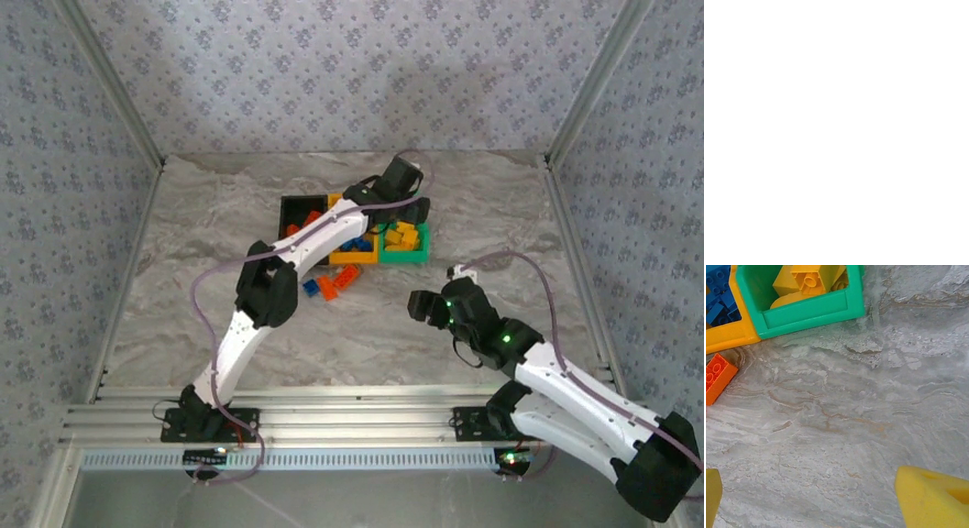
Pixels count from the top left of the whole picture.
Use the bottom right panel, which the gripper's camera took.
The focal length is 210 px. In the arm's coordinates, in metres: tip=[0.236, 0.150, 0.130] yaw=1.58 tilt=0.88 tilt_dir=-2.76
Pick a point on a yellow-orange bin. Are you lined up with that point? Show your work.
Yellow-orange bin: at (712, 341)
Spot straight below the gripper: (861, 476)
Offset right in the image: about -0.159 m
Offset up in the image: about 0.163 m
Image right, in the arm's axes = (cos(yaw), sin(yaw)) = (cos(1.58), sin(1.58)) = (-0.009, 1.000)
Image up, in the arm's axes = (-sin(yaw), cos(yaw)) = (-1.000, -0.009)
Move = offset right * image right + offset up * image up = -0.159 * (-0.009, 1.000) + 0.163 * (-1.000, -0.009) = (-0.162, -0.160) m
Target = tip + move = (0.236, 0.150) + (-0.162, -0.160) = (0.074, -0.010) m
Distance to move = sqrt((-0.162)^2 + (-0.160)^2) = 0.228 m
Lined up (within 0.02 m)? 0.228 >= 0.02, so no
